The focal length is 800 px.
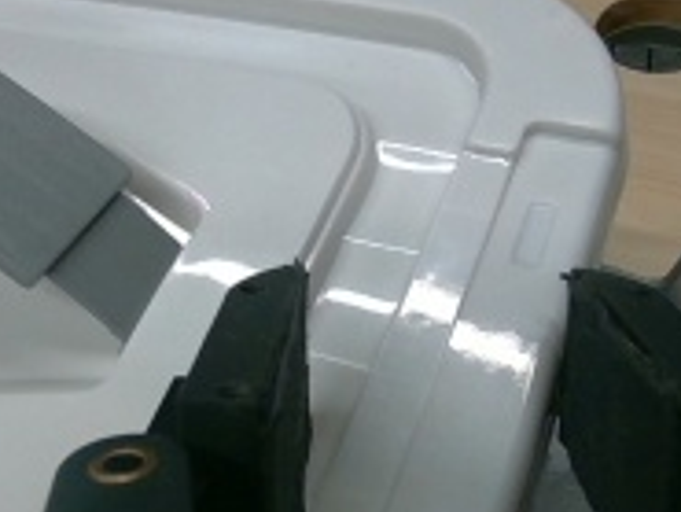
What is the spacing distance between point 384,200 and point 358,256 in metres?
0.016

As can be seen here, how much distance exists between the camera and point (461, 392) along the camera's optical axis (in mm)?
98

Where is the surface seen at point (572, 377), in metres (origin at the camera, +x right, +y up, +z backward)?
(0.028, -0.015, -0.096)

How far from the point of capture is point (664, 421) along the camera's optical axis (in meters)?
0.071

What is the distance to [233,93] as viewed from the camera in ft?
0.601

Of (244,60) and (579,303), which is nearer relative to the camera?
(579,303)

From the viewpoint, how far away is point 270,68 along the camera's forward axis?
0.187 m

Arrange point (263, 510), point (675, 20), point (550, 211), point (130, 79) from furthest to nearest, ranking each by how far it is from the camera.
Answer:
point (675, 20)
point (130, 79)
point (550, 211)
point (263, 510)

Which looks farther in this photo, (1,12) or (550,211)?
(1,12)

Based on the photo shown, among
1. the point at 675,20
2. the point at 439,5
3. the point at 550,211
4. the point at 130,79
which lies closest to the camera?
the point at 550,211

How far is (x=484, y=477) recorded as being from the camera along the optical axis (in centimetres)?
9.1

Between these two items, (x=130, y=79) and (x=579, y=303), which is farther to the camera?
(x=130, y=79)

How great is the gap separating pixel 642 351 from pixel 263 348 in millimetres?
39

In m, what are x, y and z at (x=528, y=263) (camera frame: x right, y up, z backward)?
(0.026, -0.001, -0.109)

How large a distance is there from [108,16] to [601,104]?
0.430 ft

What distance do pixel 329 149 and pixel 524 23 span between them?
47 mm

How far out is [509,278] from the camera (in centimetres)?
10.8

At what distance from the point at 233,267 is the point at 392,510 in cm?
7.1

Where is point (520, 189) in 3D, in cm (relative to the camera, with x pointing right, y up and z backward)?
(2.8, 1.0, -12.2)

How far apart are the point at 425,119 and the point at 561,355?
0.081 metres

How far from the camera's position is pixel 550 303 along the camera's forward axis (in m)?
0.103

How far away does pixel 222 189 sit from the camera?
16.8cm

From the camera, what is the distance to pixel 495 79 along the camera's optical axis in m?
0.149
